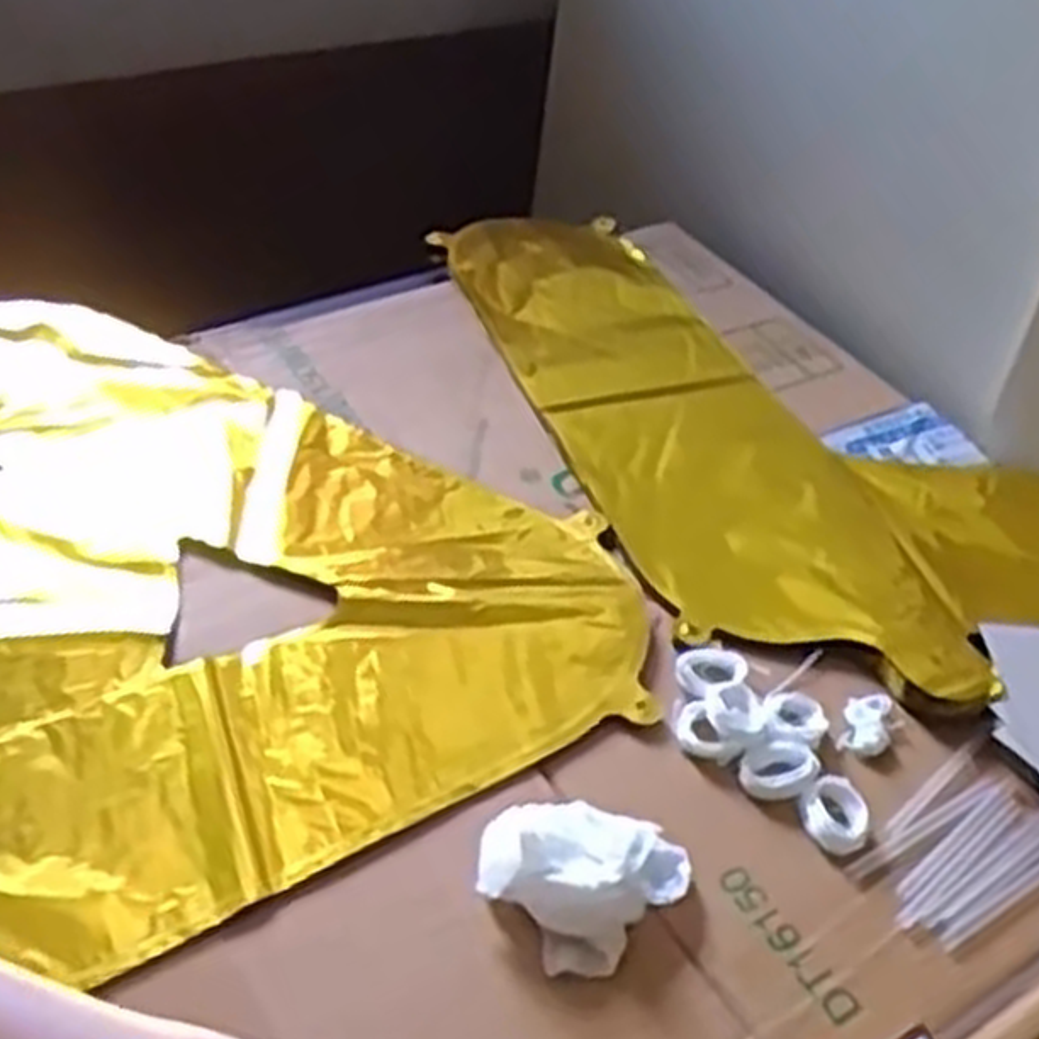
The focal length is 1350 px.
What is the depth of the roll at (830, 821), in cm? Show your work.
Endpoints: (809, 786), (864, 849)
Actual span ≈ 3.1 cm
Span in the image = √((864 - 809)² + (849 - 786)²) = 84 px
Distance from the camera = focal length · actual span / span in the image = 1350 · 3.1 / 84 = 49.8 cm
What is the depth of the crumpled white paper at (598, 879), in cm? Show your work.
Endpoints: (476, 889), (690, 889)
Actual span ≈ 7.2 cm
Span in the image = 690 - 476 = 214 px
Distance from the camera = focal length · actual span / span in the image = 1350 · 7.2 / 214 = 45.4 cm
